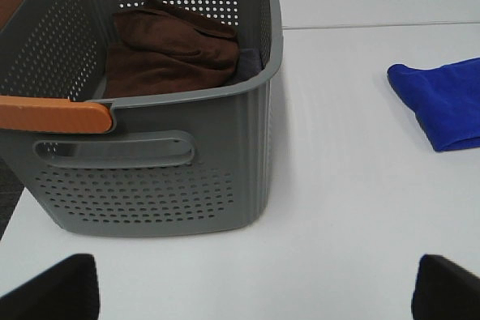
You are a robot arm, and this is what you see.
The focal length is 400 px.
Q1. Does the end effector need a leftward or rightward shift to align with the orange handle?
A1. Left

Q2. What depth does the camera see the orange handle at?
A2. Approximately 26.7 centimetres

